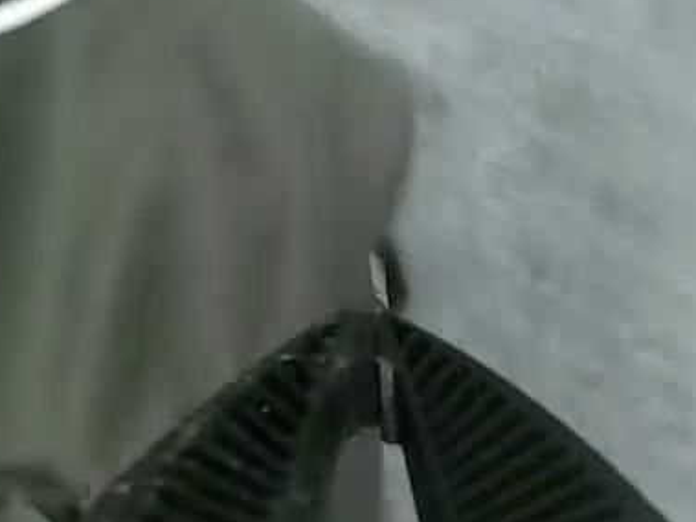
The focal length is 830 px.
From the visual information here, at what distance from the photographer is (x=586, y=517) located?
89mm

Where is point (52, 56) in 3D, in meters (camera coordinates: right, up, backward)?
(-0.064, 0.045, -0.187)

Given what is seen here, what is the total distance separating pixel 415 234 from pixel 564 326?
2.29 inches

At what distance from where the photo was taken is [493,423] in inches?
4.16

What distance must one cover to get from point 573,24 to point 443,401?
168mm

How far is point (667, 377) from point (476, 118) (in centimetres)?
10.8

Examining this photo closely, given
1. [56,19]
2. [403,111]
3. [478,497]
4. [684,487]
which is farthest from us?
[684,487]

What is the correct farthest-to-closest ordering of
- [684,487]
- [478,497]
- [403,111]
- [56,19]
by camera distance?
[684,487], [403,111], [56,19], [478,497]

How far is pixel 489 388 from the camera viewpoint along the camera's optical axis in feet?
0.37

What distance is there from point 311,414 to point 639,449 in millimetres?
188

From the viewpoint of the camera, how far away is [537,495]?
0.306 ft

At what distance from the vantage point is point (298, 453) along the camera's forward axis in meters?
0.10

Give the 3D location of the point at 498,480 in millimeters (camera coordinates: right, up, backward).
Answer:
(17, -25, -96)

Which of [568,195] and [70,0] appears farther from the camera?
[568,195]

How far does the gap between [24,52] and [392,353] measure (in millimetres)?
114

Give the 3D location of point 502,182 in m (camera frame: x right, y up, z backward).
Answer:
(0.045, 0.023, -0.239)

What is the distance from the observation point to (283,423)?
10.9cm

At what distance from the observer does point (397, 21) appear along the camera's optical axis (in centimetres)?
22.3

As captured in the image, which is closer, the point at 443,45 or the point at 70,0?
the point at 70,0

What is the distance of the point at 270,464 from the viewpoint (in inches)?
3.94

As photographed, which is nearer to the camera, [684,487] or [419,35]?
[419,35]

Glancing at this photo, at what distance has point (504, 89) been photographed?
9.31 inches

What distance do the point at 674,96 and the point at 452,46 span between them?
0.267 ft
